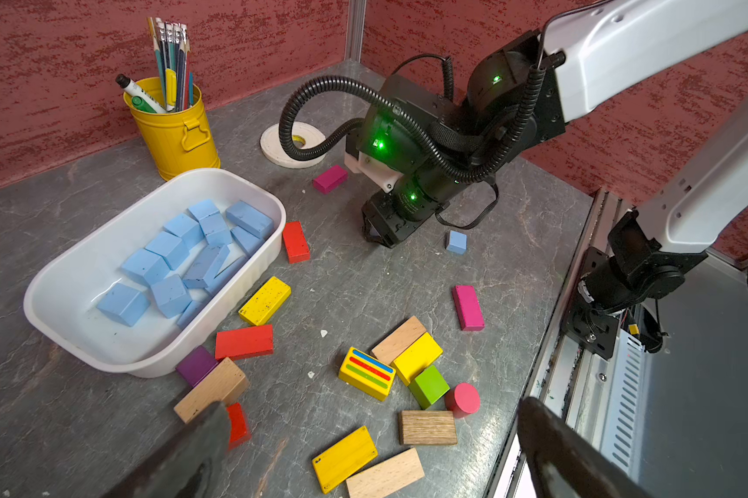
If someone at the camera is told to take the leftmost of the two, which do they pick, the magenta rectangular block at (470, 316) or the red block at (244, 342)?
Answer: the red block
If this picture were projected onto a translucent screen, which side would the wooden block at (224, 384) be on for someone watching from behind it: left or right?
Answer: right
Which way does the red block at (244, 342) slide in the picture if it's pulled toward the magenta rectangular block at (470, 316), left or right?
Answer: right
